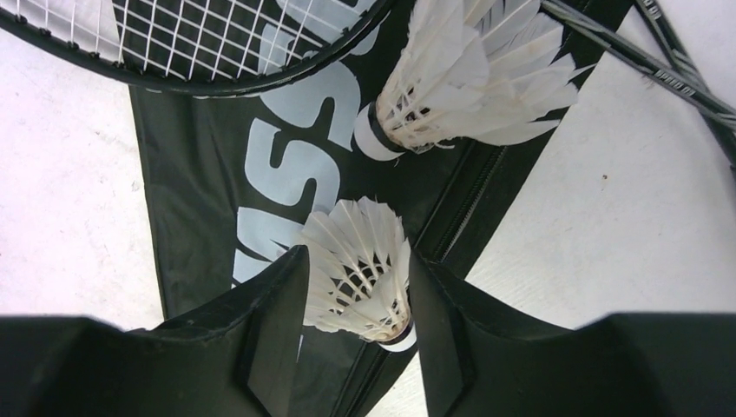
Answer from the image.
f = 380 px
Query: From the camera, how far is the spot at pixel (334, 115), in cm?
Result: It's about 17.6 cm away.
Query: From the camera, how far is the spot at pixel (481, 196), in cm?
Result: It's about 19.4 cm away.
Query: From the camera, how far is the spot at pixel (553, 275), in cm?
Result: It's about 21.8 cm away.
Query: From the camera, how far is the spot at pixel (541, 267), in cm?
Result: It's about 21.5 cm away.
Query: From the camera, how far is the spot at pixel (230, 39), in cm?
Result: It's about 15.7 cm away.
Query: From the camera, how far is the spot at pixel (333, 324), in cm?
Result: It's about 17.8 cm away.
